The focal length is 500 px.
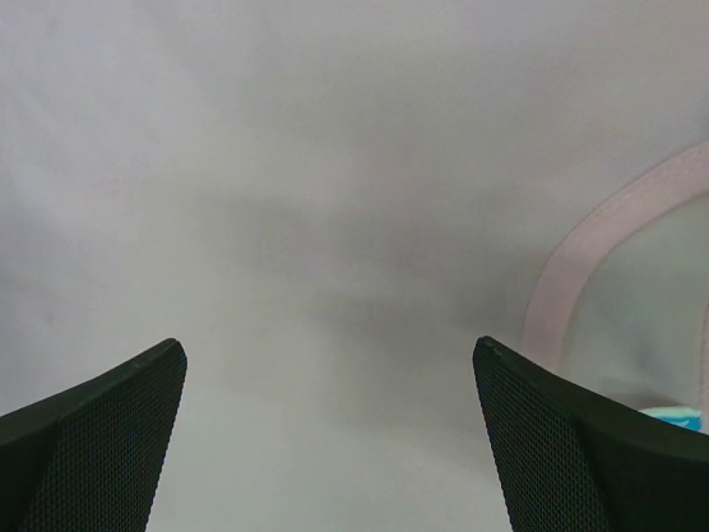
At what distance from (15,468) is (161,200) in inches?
6.55

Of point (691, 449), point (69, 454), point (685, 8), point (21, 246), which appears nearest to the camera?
point (691, 449)

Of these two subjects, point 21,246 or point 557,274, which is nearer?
point 557,274

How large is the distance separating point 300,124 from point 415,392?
0.115 m

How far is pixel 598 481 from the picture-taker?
0.245ft

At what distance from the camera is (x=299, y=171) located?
7.76 inches

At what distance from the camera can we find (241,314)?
22.2 cm

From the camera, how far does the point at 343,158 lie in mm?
190

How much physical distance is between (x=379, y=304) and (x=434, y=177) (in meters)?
0.053

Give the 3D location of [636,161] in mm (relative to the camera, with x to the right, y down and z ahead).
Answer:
(88, -33, 157)

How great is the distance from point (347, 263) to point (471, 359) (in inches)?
2.37

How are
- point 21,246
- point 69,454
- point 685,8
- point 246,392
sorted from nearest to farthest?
1. point 69,454
2. point 685,8
3. point 246,392
4. point 21,246

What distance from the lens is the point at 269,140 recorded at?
0.199 metres

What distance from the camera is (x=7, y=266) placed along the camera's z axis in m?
0.269

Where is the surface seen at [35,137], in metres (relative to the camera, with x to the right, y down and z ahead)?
(-0.155, -0.063, 0.240)

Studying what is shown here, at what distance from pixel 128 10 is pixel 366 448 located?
8.26 inches

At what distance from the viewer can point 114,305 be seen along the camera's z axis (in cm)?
24.8

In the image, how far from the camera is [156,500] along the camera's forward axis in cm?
27.0

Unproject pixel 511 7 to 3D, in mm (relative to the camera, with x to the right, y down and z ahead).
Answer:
(50, -81, 160)

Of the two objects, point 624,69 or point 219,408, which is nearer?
point 624,69

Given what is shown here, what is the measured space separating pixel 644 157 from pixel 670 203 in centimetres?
1.6

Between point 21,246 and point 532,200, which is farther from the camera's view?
point 21,246

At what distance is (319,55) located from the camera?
7.25 inches
